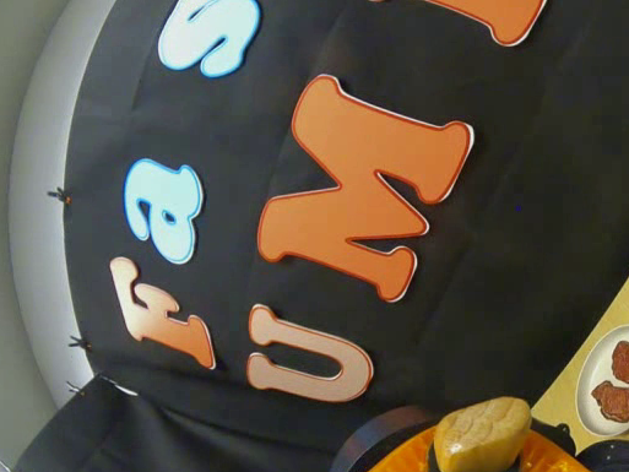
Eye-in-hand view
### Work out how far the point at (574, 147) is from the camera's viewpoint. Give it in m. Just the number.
0.531

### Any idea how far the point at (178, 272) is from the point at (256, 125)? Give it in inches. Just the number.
17.1

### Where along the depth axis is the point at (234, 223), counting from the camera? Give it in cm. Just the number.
80.2

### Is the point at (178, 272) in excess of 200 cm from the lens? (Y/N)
N

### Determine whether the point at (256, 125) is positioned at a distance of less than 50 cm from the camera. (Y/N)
N

